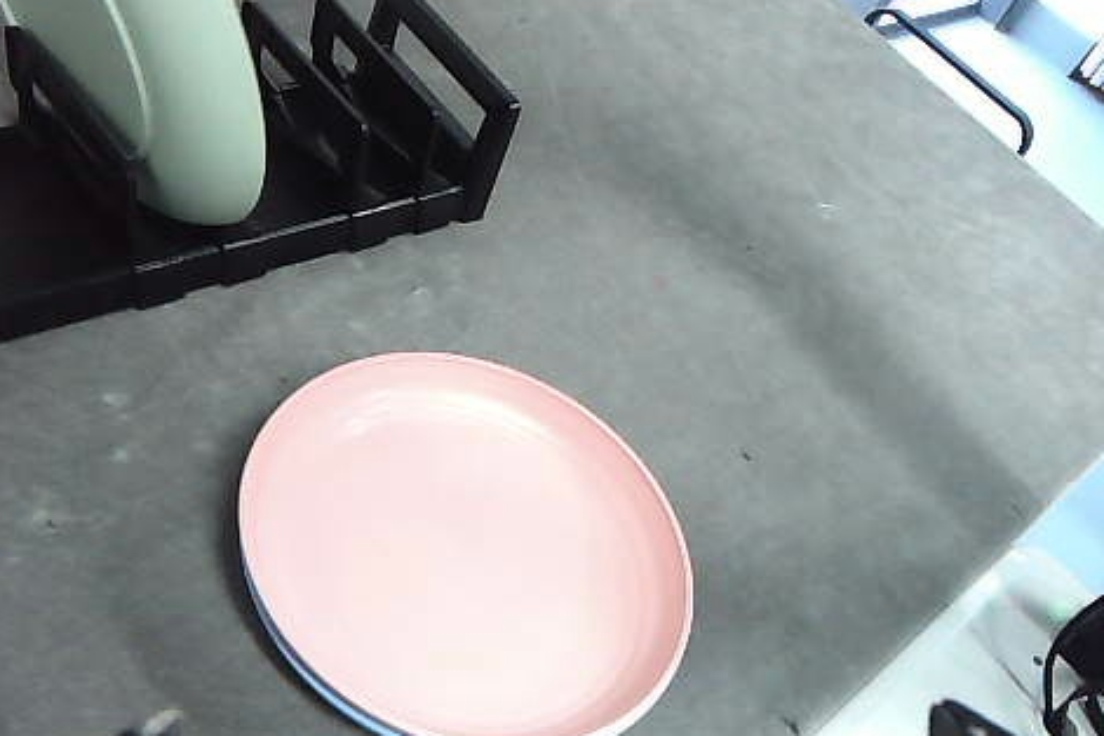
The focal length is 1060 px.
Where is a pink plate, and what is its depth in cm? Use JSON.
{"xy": [463, 551], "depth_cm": 48.1}
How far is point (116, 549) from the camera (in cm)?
43.1
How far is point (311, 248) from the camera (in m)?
0.56
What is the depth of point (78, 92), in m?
0.46
